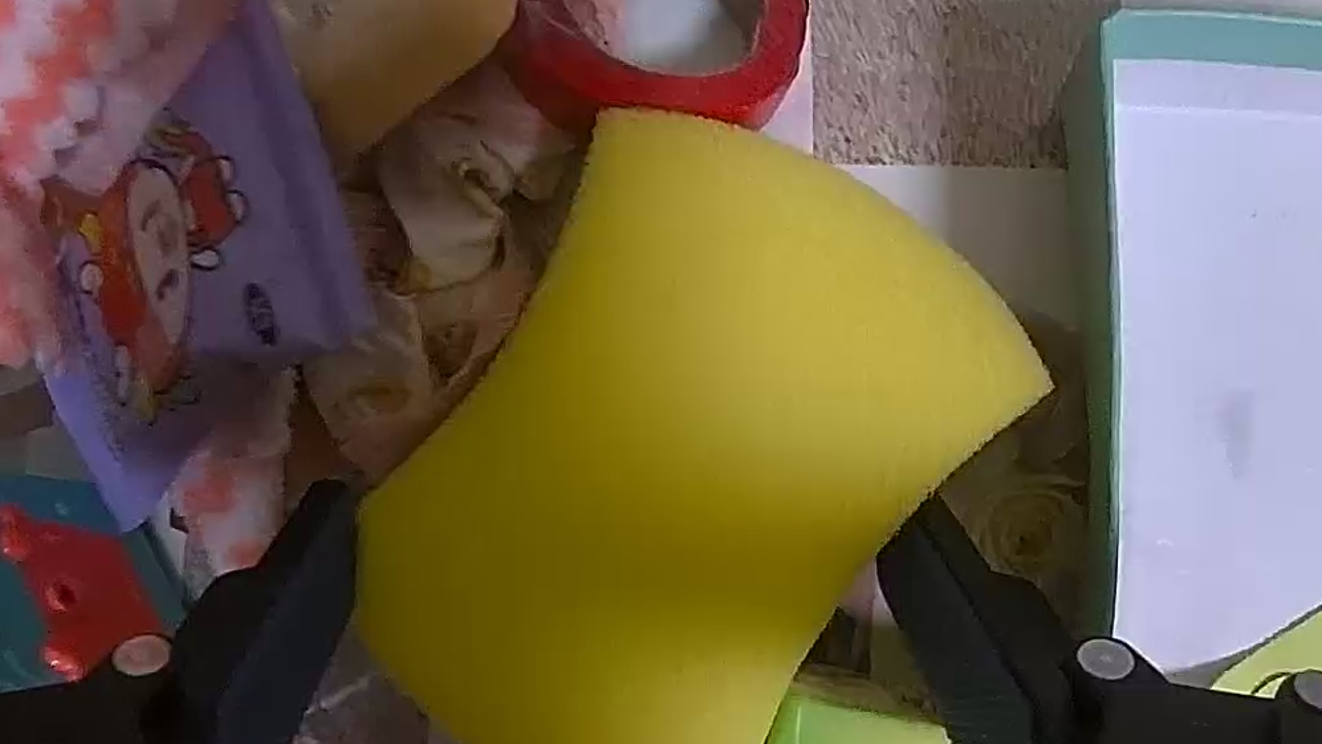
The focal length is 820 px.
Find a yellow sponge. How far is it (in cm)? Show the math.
Pixel: (743, 368)
Endpoints: (503, 351), (842, 591)
Span in pixels = sqrt((842 - 503)^2 + (591 - 351)^2) = 415 px
True span: about 5.6 cm
Depth = focal length * true span / span in pixels = 820 * 5.6 / 415 = 11.1 cm
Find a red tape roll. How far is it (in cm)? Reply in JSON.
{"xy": [566, 74], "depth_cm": 13.4}
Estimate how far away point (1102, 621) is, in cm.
9.0
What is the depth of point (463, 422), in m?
0.112
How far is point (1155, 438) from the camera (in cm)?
11.6
